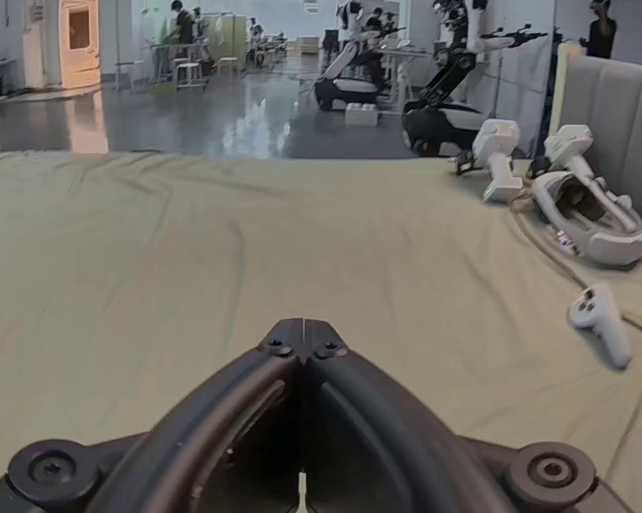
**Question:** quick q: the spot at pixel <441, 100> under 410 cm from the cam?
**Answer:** Yes

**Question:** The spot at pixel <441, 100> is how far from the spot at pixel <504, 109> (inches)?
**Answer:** 34.1 in

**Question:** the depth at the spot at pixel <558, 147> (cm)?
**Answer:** 78.5 cm

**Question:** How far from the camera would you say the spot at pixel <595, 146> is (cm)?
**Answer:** 76.1 cm

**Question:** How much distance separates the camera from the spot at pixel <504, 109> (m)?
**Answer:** 2.837 m

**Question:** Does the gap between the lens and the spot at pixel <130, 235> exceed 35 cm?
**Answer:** Yes

